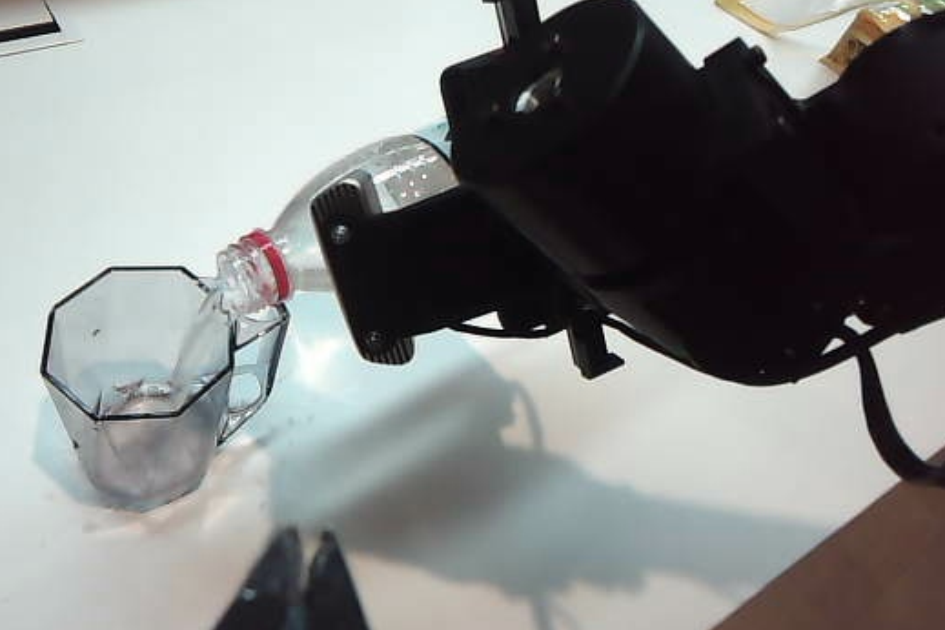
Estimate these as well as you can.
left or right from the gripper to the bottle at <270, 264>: left
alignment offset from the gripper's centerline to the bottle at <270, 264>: 4 centimeters to the left, 10 centimeters down
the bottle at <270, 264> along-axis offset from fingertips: 23 centimeters
